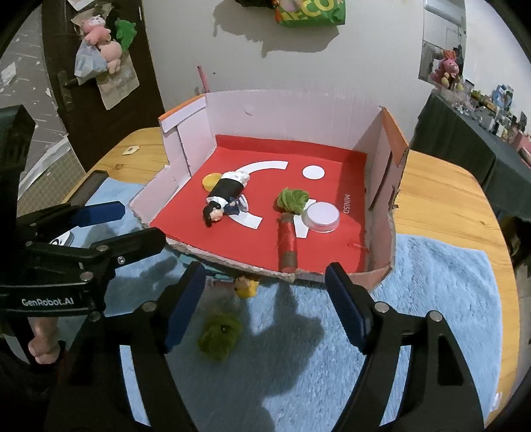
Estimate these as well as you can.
Operator: Where would the green fuzzy toy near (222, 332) be in the camera's coordinate system (x right, y down, z forward)? Give x, y, z in cm.
Robot: [-3.2, 9.3, 13.8]
